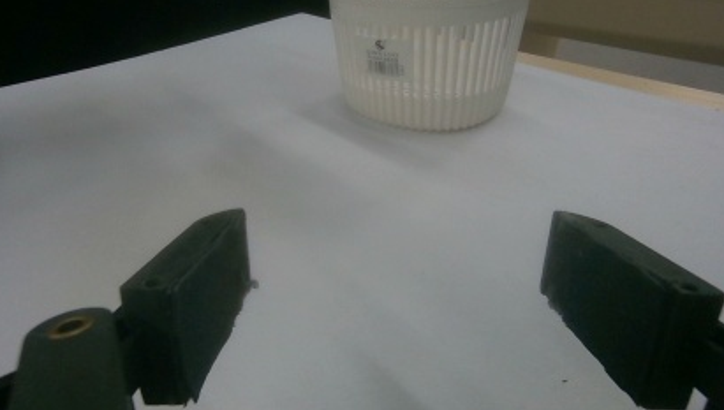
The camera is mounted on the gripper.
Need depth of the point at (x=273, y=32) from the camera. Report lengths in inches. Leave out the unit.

21.4

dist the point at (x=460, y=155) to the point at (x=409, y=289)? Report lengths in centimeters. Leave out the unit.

13.0

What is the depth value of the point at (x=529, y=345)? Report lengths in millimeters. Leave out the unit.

170

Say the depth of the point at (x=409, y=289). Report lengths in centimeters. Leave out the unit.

19.6

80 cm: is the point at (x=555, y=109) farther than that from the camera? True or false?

false

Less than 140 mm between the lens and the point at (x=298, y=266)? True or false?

false

